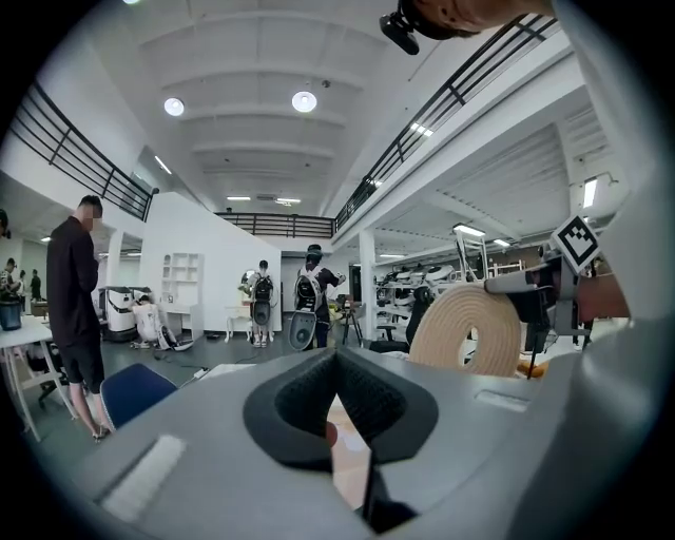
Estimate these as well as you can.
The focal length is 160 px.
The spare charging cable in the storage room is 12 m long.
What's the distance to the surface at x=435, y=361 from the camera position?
0.7 feet
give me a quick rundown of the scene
It's a large white indoor workspace with a high ceiling and black railings along an upper level. Several people are standing around, including one in dark clothes on the left and two with packs on their backs further in. The gripper's dark jaws are in the foreground, with a large beige coil to the right.
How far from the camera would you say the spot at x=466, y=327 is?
0.7 feet
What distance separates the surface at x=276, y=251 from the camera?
12.2 feet
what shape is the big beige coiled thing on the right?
Round, like a thick ring
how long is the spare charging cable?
The spare charging cable is 12 m long.
